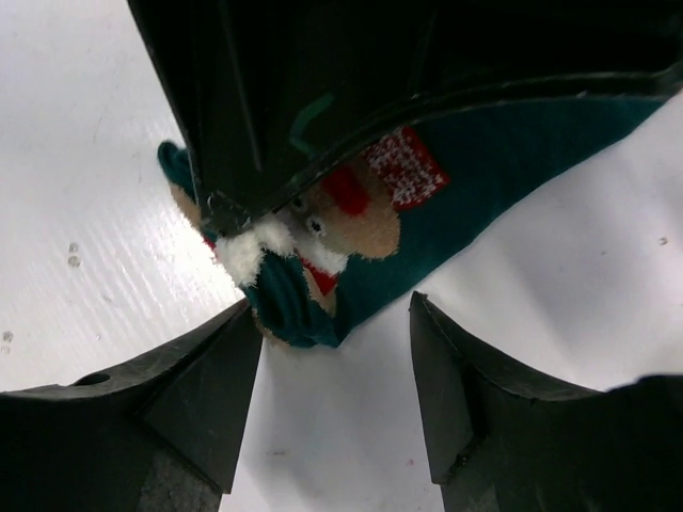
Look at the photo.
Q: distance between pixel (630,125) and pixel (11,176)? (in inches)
9.2 in
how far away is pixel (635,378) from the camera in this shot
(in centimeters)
15.5 cm
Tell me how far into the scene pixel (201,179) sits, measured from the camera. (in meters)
0.119 m
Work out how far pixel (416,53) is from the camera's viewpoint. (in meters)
0.073 m
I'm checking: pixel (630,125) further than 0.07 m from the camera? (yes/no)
yes
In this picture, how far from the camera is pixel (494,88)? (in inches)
2.7 in
